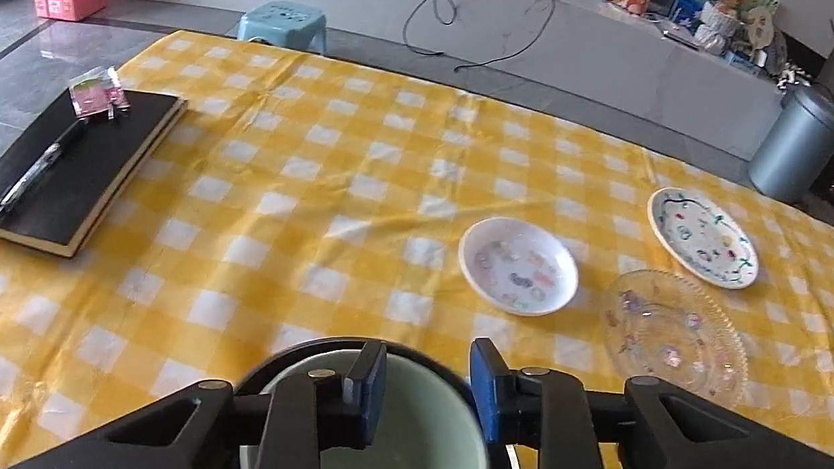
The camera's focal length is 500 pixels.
width (the white plate @ x=517, y=264) (centimeters): 9.8
distance the white plate @ x=517, y=264 to the light blue stool @ x=281, y=24 (centimeters): 106.4
